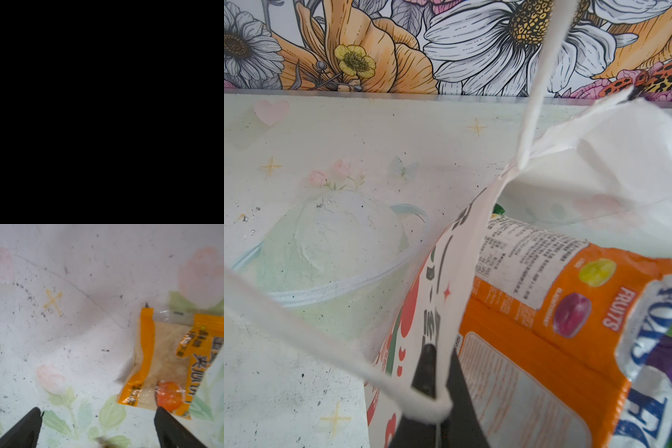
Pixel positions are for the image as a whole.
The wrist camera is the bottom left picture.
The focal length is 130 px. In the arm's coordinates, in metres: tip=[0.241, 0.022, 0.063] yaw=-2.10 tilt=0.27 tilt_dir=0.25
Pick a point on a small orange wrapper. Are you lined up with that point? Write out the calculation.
Small orange wrapper: at (172, 359)
Going straight down, the gripper lands at: (105, 375)
Gap right in the picture ≈ 0.063 m
Gap up in the picture ≈ 0.030 m
Picture right, in the arm's axes = (cos(yaw), sin(yaw)) = (cos(-2.10), sin(-2.10)) = (-0.505, -0.863)
Picture up, in the arm's axes = (-sin(yaw), cos(yaw)) = (0.863, -0.505)
Move = gap right × picture right + gap up × picture up = 0.063 × (-0.505, -0.863) + 0.030 × (0.863, -0.505) = (-0.006, -0.070) m
New position = tip + move = (0.241, 0.022) + (-0.006, -0.070) = (0.235, -0.048) m
Distance to move = √((-0.006)² + (-0.070)²) = 0.070 m
Lined up (within 0.02 m)? 0.070 ≥ 0.02, so no
